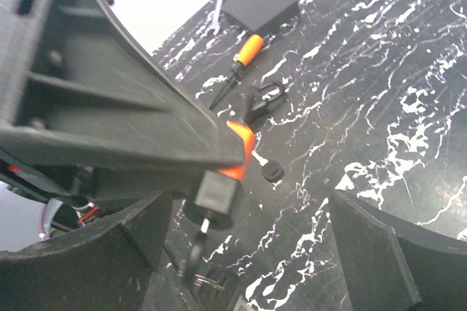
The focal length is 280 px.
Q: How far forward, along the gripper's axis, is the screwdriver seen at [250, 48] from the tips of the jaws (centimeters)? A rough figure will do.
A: 39 centimeters
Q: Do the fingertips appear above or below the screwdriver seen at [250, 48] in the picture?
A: below
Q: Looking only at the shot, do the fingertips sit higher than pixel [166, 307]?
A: yes
